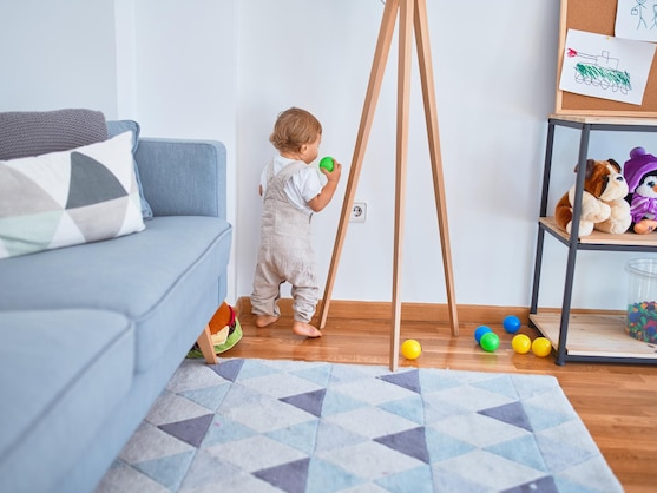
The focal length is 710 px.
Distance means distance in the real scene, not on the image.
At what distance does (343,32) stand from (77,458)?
1960 millimetres

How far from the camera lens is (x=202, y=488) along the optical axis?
1.59 m

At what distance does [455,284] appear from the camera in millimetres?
2826

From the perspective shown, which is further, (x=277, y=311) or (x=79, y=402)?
(x=277, y=311)

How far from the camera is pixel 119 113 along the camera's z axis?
2.42 meters

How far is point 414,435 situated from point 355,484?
287 mm

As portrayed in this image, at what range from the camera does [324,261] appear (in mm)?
2822

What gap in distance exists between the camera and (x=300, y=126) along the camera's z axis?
8.15 ft

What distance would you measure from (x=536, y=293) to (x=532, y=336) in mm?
176

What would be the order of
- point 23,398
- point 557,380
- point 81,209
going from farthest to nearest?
point 557,380, point 81,209, point 23,398

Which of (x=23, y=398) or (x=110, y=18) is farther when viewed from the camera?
(x=110, y=18)

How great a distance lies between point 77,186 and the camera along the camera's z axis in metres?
1.73

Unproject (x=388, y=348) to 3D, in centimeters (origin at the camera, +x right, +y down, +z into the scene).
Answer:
(21, 36, 251)

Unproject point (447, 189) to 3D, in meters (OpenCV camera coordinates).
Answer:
(0.46, -0.22, 2.74)

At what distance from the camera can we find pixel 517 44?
2623mm

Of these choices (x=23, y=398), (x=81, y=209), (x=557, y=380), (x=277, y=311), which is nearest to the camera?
(x=23, y=398)

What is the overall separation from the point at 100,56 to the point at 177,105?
336 mm

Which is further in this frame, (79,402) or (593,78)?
(593,78)

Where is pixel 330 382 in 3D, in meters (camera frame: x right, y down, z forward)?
(0.01, 0.42, 2.18)

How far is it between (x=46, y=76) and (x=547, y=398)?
1925 mm

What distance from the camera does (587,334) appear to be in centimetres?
258

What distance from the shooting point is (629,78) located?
254 centimetres

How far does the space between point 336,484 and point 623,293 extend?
1.70 metres
